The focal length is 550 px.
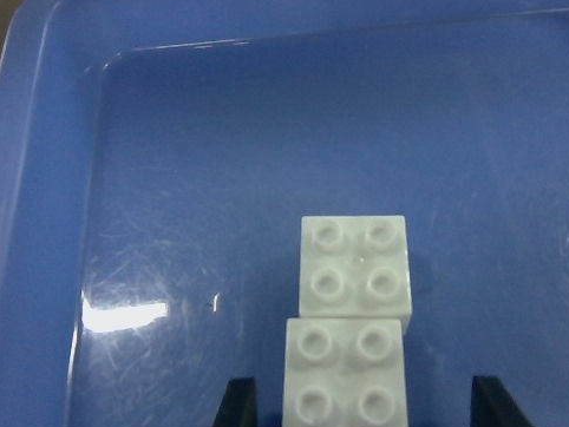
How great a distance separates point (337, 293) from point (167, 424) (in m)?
0.06

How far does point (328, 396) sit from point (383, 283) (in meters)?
0.04

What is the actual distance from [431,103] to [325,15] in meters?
0.06

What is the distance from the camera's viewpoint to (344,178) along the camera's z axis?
0.20 metres

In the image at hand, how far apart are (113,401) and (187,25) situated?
0.15 meters

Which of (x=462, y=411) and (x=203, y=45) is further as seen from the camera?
(x=203, y=45)

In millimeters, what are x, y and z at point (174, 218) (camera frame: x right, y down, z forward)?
(-39, 2, 197)

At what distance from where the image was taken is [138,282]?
0.608ft

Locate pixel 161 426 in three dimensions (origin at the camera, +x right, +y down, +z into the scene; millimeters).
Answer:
(-35, 61, 162)

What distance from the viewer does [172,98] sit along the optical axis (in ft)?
0.74

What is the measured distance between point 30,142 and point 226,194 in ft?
0.21

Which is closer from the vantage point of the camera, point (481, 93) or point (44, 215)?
point (44, 215)

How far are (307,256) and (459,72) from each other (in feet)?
0.37

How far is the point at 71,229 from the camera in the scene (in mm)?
193

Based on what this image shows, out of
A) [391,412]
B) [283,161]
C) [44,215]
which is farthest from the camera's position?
[283,161]

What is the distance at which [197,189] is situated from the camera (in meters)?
0.20

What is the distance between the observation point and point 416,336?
0.555 ft

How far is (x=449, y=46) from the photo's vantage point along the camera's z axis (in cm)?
23.0

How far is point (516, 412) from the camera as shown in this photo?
128mm

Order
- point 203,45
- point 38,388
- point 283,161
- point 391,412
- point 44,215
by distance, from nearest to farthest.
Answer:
1. point 391,412
2. point 38,388
3. point 44,215
4. point 283,161
5. point 203,45

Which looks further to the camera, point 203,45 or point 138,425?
point 203,45

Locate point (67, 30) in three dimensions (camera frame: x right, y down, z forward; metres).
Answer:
(-0.084, -0.071, 0.219)

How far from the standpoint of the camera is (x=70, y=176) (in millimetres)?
201
